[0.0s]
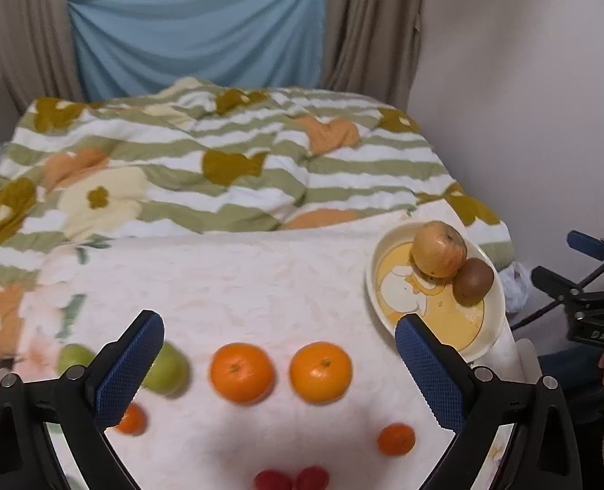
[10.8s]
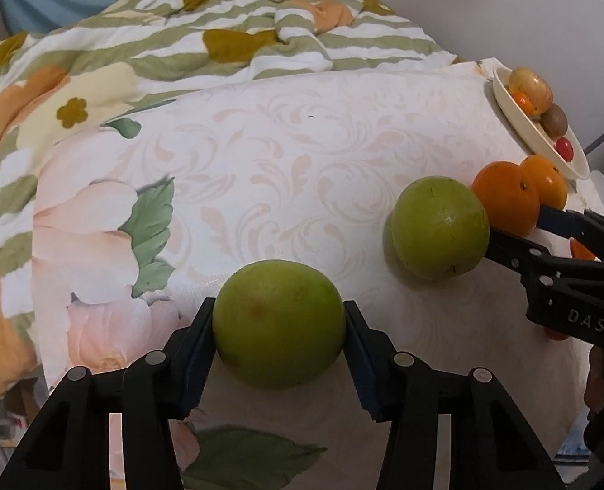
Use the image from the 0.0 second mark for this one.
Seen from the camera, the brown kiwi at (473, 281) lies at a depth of 296 millimetres.
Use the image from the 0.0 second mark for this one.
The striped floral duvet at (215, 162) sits 668 millimetres from the camera.
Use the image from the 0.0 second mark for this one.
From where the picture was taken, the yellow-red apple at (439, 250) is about 292 millimetres away.
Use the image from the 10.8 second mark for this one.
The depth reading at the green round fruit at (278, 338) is 83 millimetres.
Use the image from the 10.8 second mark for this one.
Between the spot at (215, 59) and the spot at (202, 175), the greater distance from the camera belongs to the spot at (215, 59).
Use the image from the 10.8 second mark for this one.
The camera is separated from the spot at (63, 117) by 326 millimetres.
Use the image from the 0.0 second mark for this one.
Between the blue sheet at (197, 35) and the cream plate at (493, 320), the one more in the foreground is the cream plate.
